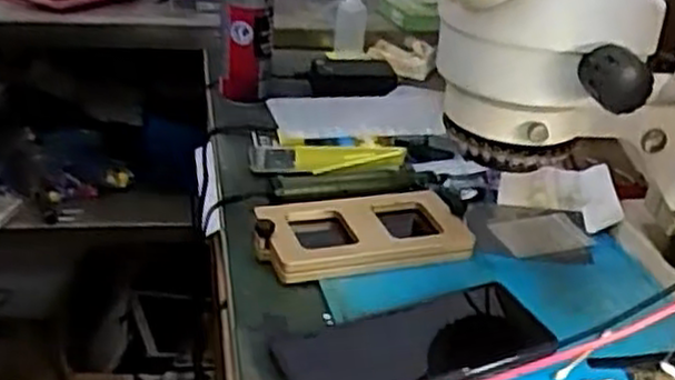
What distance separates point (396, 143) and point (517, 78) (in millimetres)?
285

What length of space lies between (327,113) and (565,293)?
0.28 metres

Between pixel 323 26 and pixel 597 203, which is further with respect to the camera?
pixel 323 26

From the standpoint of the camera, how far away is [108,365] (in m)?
1.31

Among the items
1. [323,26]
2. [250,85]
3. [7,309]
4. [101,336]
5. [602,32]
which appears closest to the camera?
[602,32]

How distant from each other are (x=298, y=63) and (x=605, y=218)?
409 millimetres

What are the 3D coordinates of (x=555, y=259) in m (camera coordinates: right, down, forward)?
(0.171, 0.054, 0.641)

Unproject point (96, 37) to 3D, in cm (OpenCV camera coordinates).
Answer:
(-27.4, -17.3, 96.0)

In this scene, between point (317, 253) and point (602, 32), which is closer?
point (602, 32)

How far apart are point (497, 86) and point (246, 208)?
241 mm

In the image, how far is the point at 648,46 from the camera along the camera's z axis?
46.9 cm

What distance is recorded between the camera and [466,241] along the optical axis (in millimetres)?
630

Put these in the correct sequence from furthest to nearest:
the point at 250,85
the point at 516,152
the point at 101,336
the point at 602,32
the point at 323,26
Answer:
the point at 101,336 → the point at 323,26 → the point at 250,85 → the point at 516,152 → the point at 602,32

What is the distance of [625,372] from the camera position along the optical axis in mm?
517

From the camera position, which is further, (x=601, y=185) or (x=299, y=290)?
(x=601, y=185)

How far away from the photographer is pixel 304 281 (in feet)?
1.92

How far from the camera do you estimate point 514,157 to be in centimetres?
52.1

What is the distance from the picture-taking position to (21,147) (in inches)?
46.70

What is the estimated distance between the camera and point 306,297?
578 millimetres

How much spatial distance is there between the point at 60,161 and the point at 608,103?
0.88m

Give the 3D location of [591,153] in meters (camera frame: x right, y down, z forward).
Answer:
(0.236, -0.033, 0.768)

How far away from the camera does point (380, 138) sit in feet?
2.46

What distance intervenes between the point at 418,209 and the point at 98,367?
2.695ft
